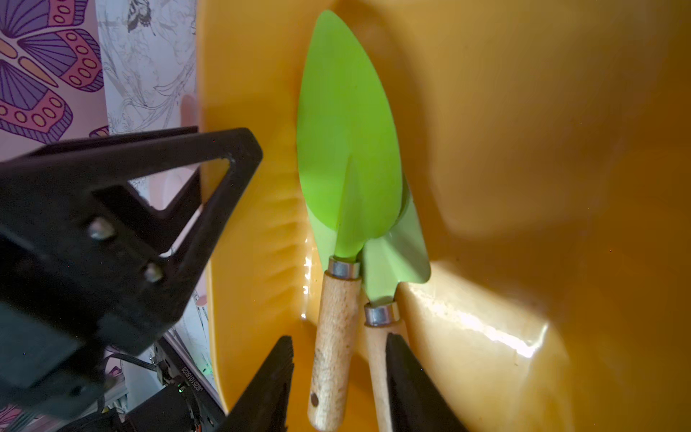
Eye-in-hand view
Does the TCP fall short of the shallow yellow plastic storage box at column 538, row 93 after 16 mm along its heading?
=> Yes
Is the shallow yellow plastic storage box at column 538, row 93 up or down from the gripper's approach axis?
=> Up
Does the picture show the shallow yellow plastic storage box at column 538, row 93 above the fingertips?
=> Yes
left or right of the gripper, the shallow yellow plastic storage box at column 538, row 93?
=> right
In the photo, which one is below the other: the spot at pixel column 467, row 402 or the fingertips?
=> The spot at pixel column 467, row 402
